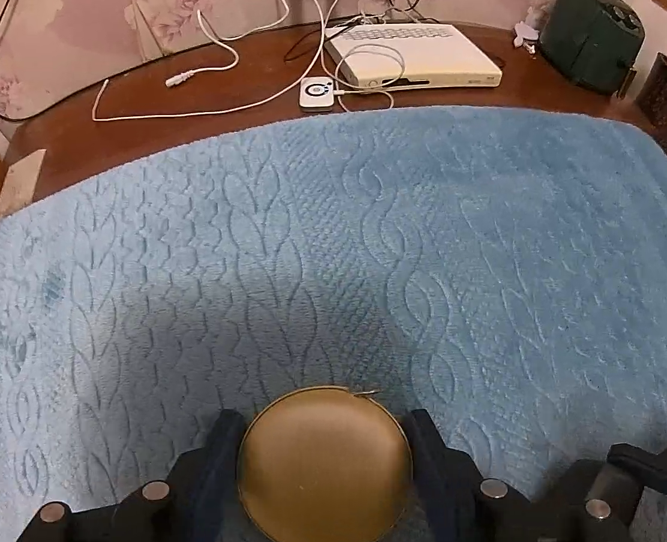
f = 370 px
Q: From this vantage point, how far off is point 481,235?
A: It's about 147 millimeters away.
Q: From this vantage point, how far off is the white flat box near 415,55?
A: It's about 629 millimeters away.
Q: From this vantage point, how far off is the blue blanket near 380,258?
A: It's about 141 millimeters away.
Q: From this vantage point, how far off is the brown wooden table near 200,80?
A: It's about 658 millimeters away.
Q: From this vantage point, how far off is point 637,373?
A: It's about 121 millimeters away.
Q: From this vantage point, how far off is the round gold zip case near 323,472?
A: It's about 94 millimeters away.
